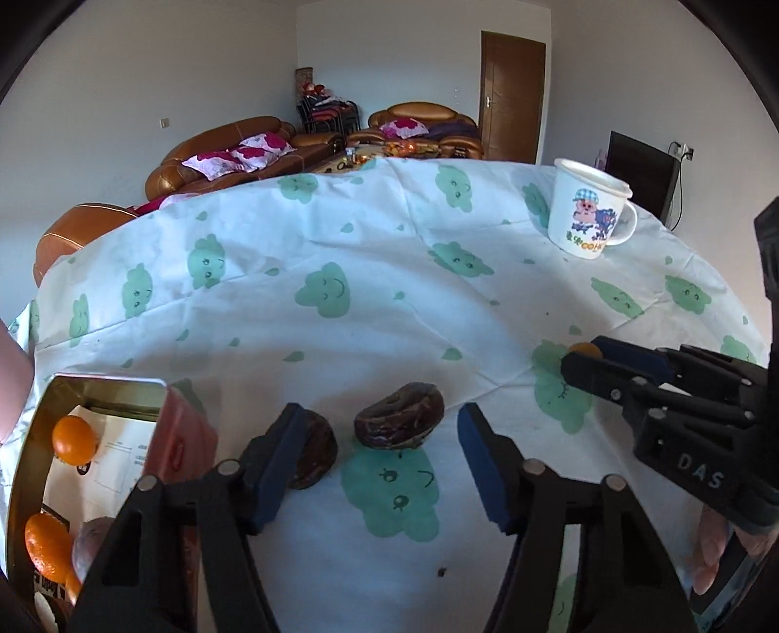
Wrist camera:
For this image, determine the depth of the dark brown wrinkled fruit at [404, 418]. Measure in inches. Close to 4.9 in.
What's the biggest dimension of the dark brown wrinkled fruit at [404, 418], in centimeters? My estimate is 4.2 cm.
